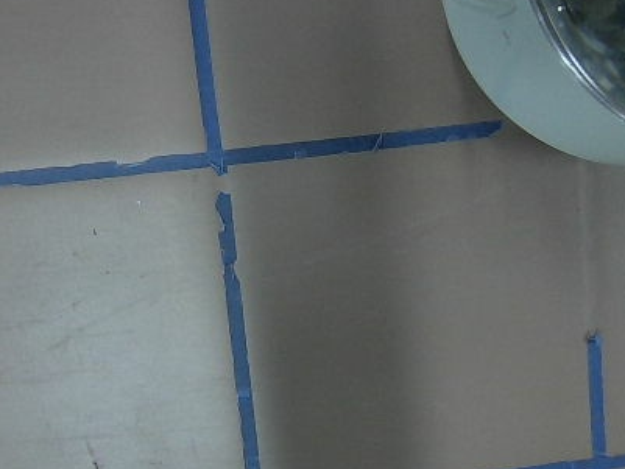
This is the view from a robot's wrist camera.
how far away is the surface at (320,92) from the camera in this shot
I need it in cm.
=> 45.5 centimetres
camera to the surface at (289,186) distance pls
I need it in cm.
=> 46.0 centimetres
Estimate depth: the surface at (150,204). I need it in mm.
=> 452 millimetres
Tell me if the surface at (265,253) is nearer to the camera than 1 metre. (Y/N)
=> Y
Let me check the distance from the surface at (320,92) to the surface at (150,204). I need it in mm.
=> 128 millimetres
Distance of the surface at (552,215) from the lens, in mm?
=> 479 millimetres
